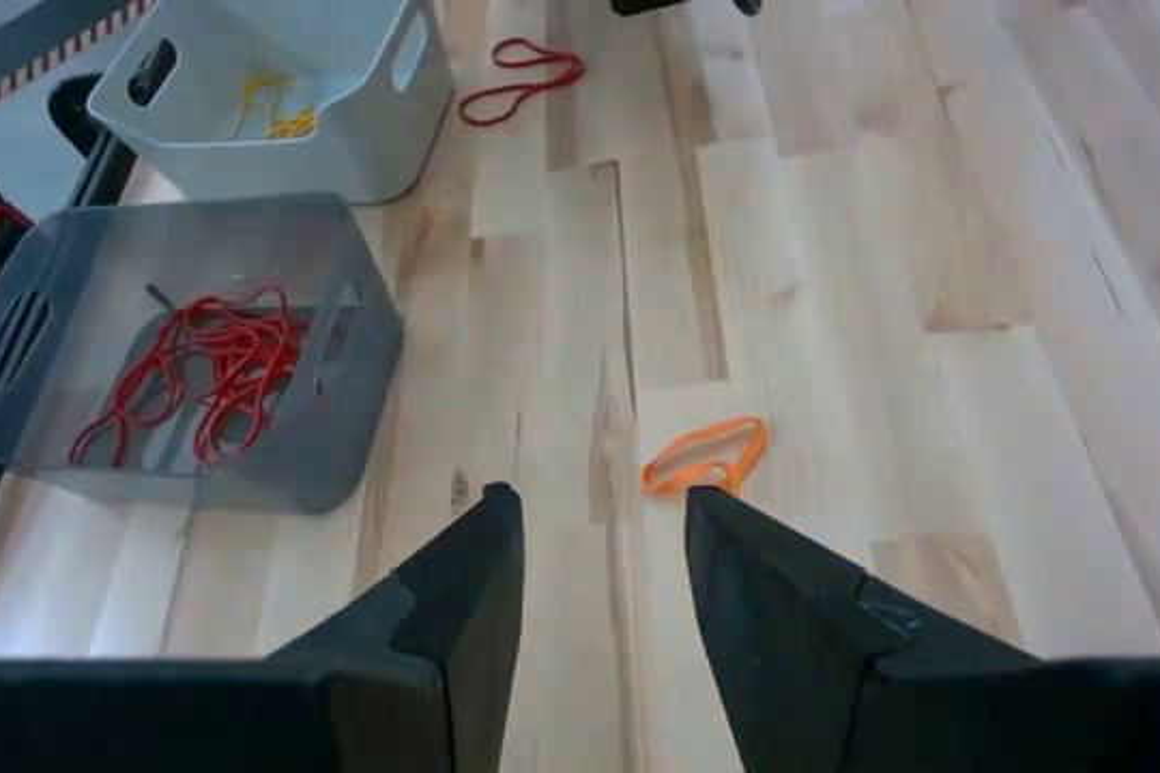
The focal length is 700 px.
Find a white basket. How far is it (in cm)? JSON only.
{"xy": [372, 71], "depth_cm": 36.6}
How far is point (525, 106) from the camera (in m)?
0.45
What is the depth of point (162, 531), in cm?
35.1
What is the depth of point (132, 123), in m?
0.44
